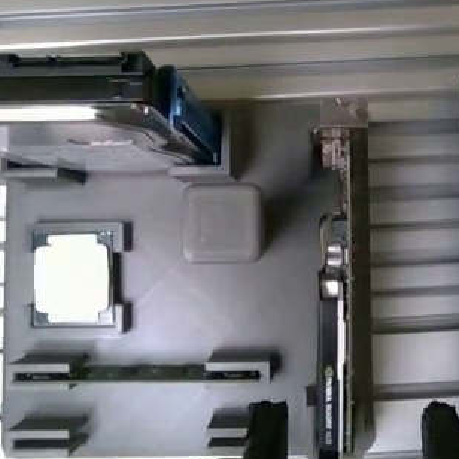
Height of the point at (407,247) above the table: 0 millimeters
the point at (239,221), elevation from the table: 148 millimeters
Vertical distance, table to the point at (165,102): 138 millimeters
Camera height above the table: 357 millimeters
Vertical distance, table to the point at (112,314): 22 millimeters
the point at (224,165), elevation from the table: 46 millimeters
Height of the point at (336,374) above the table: 81 millimeters
